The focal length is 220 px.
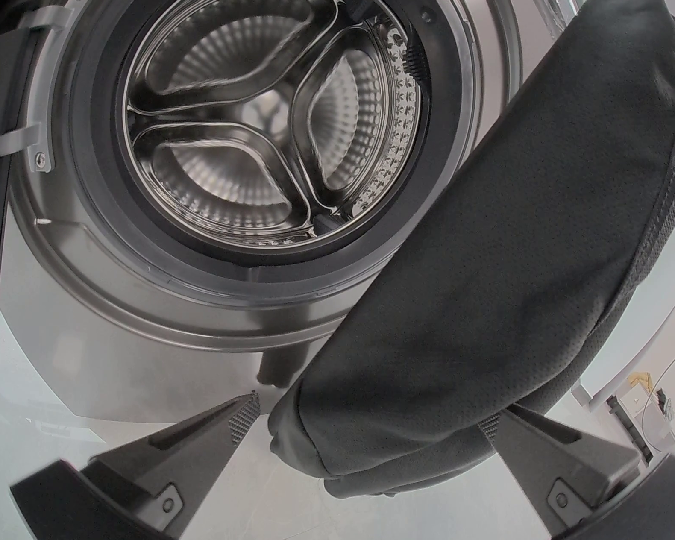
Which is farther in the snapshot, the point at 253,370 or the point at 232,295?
the point at 253,370

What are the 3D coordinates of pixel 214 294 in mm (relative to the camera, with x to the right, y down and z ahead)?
(-107, 20, 180)

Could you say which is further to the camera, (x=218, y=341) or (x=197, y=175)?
(x=197, y=175)

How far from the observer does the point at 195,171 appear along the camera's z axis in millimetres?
362

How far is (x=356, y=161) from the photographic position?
1.544ft

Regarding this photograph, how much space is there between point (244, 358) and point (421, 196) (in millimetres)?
265

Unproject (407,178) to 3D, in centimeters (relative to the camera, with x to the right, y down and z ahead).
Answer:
(7.8, -10.6, 23.6)

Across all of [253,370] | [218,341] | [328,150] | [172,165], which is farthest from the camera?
[328,150]

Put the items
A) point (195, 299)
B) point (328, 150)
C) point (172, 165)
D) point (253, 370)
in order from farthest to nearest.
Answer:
point (328, 150) → point (172, 165) → point (253, 370) → point (195, 299)

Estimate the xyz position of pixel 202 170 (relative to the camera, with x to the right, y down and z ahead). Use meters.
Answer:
(-0.253, -0.186, 0.365)

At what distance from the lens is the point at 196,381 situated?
23.0 cm

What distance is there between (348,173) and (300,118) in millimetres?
168

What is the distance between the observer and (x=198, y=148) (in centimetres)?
33.9

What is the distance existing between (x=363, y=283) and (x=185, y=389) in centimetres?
26.4

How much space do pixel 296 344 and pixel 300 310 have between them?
2.13 inches

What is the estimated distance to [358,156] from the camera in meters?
0.47

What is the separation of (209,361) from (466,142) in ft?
1.16

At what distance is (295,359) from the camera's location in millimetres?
274

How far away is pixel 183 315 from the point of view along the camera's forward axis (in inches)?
7.06

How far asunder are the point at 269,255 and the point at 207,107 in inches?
11.60

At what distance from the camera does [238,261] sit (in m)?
0.23

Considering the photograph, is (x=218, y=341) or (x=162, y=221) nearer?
(x=162, y=221)

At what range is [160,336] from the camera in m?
0.18
